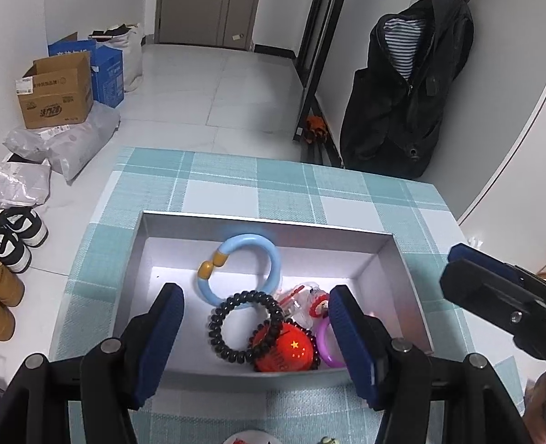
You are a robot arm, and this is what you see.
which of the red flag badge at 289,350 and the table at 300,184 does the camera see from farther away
The farther one is the table.
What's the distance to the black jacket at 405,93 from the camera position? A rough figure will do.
It's roughly 453 mm from the lens.
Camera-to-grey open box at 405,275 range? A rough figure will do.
Depth: 180 mm.
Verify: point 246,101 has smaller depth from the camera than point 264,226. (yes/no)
no
